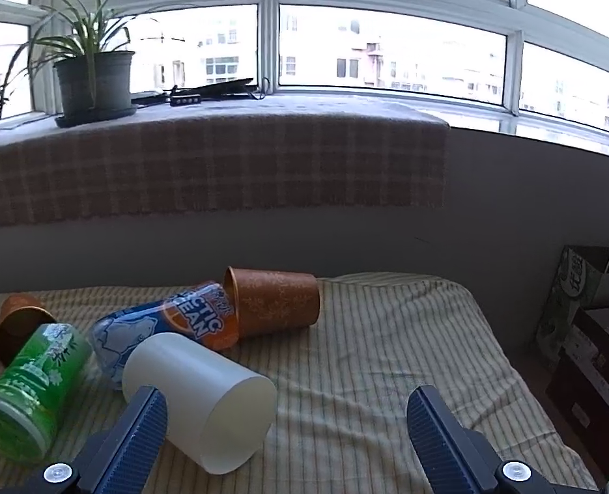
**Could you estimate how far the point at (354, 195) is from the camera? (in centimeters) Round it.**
56

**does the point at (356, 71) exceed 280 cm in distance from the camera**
no

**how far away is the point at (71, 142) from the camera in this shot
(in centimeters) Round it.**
48

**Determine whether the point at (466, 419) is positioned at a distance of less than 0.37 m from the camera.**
yes

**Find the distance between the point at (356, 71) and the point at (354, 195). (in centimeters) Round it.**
85

